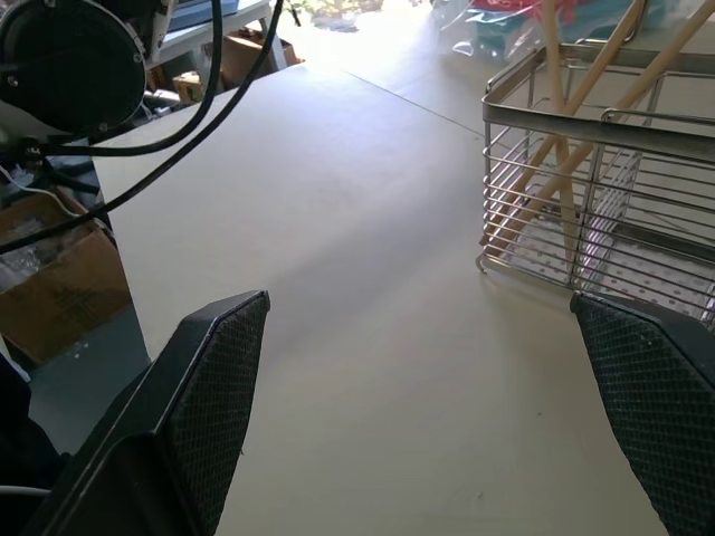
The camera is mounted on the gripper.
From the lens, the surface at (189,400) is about 6 centimeters away.
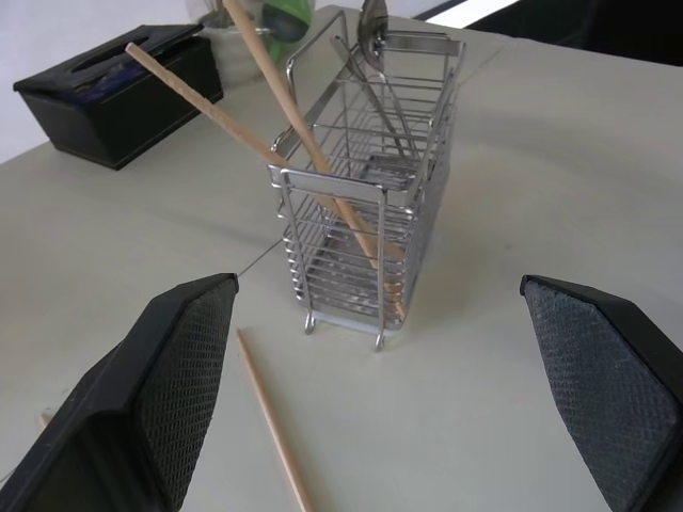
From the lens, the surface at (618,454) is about 7 centimeters away.
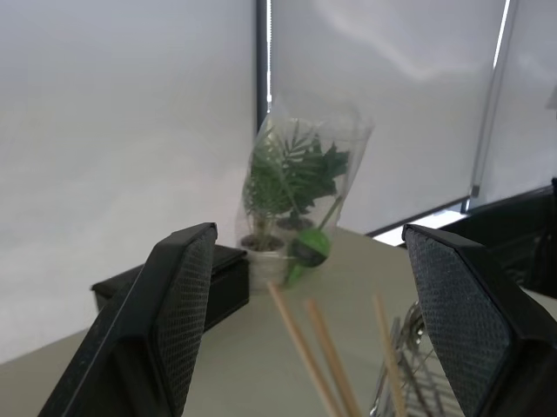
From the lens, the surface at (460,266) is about 7 centimeters away.
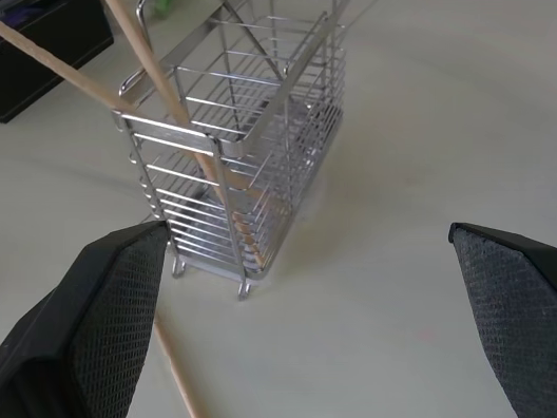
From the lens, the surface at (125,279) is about 7 centimeters away.
